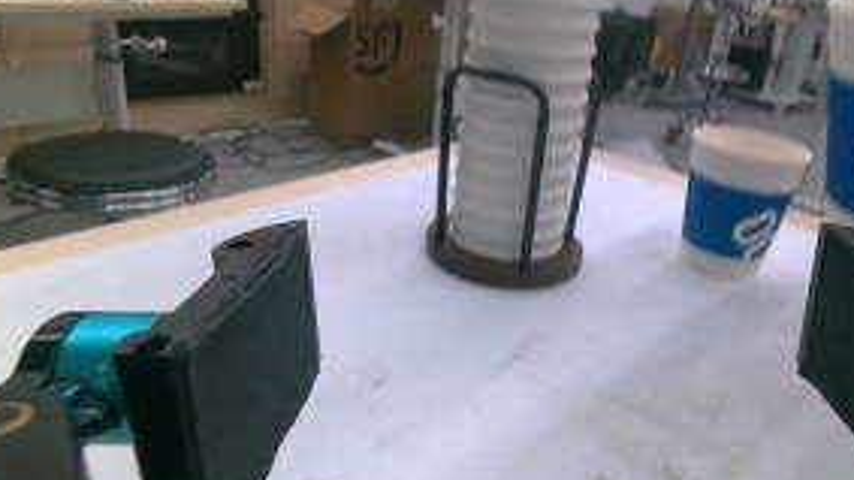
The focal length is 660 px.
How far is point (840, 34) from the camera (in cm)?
22.0
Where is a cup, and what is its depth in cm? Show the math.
Location: (746, 161)
Opposite edges: (689, 193), (783, 212)
Size in pixels = sqrt((783 - 689)**2 + (212 - 193)**2) = 96 px
Physical size ~ 6.2 cm
Distance from the camera = focal length * physical size / size in pixels = 660 * 6.2 / 96 = 42.6 cm
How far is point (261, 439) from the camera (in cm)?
8.2
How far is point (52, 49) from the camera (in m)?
1.928
